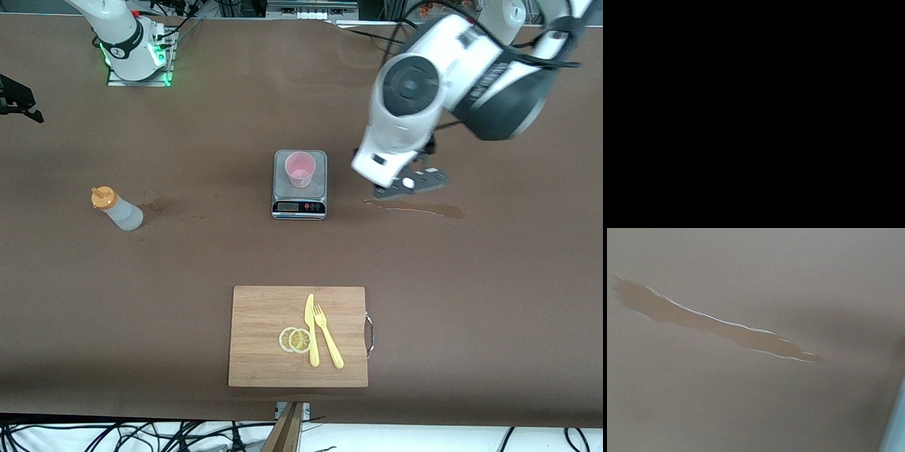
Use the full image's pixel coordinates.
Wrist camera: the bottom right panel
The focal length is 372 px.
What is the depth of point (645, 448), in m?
0.544
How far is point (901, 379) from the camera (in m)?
0.444
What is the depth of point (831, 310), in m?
0.435
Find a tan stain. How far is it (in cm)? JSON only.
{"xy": [712, 323], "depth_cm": 46.6}
